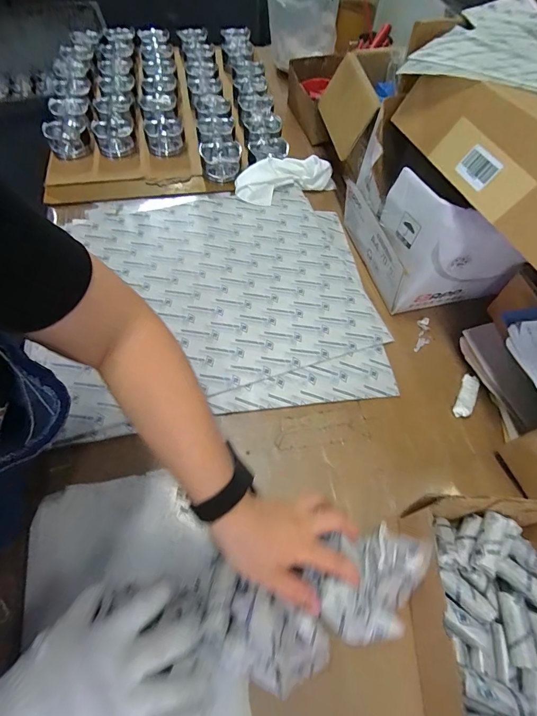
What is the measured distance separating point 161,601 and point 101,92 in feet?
3.30

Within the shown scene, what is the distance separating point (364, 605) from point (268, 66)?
1.25m

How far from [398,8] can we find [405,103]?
2.871 ft

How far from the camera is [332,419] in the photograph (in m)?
0.50

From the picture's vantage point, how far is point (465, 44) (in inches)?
18.28

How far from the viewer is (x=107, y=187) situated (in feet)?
2.40

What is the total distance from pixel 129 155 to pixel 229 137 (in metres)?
0.21

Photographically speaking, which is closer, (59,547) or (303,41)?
(59,547)

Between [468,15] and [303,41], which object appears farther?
[303,41]

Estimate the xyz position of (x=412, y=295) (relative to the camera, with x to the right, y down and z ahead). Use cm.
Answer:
(22.0, -9.5, 55.5)

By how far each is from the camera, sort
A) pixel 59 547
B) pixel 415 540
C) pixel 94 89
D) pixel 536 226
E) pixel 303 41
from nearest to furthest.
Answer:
pixel 536 226 → pixel 415 540 → pixel 59 547 → pixel 94 89 → pixel 303 41

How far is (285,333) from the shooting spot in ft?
1.85

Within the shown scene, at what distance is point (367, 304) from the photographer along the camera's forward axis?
1.984 ft

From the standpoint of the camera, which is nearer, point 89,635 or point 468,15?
point 89,635

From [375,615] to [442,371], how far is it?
342 millimetres

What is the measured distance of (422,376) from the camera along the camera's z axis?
1.787 ft

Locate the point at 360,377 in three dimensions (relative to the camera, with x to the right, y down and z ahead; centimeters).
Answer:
(13.6, 2.9, 53.4)

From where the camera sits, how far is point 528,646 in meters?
0.34

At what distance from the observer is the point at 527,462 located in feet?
1.39

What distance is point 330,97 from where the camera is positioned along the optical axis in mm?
678

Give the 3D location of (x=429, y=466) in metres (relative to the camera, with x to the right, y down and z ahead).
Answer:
(0.212, 0.144, 0.481)

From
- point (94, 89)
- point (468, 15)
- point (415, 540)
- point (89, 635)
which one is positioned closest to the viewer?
point (89, 635)

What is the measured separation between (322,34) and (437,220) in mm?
916
